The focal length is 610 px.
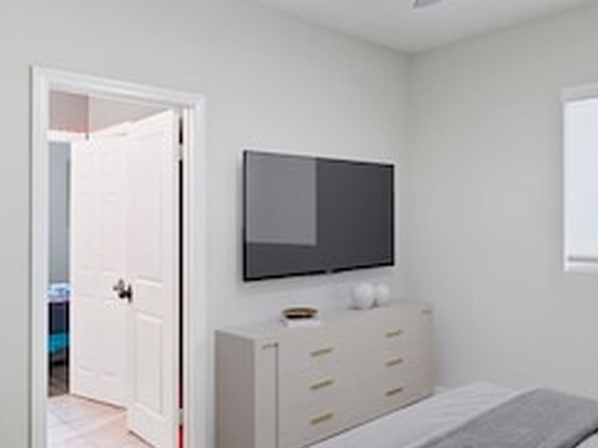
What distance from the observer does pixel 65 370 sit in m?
5.59

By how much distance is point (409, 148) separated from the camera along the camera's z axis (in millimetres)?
4604

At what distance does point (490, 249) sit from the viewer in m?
4.03

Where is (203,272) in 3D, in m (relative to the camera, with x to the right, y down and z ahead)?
(-0.50, 0.27, 3.50)

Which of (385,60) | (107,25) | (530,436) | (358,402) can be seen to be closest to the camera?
(530,436)

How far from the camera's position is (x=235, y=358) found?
3.39 meters

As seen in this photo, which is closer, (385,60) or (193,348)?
(193,348)

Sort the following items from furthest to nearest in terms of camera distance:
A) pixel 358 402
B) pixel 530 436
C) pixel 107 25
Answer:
1. pixel 358 402
2. pixel 107 25
3. pixel 530 436

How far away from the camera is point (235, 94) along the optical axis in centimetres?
361

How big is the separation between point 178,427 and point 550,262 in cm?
244

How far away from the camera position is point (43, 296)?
9.51 ft

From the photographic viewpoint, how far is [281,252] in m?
3.78

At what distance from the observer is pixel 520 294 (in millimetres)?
3841

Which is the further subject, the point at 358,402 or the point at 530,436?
the point at 358,402

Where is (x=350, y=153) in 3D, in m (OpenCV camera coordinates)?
(0.40, -0.49, 4.21)

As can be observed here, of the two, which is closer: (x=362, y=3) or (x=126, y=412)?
(x=362, y=3)

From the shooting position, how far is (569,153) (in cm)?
359

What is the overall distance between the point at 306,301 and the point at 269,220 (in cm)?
64

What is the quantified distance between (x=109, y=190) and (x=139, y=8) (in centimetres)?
160

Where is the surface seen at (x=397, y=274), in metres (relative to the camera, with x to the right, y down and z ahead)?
(0.79, 0.39, 4.56)

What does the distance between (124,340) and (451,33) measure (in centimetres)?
304

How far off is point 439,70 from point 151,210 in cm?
226

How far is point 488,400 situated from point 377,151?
2424 millimetres
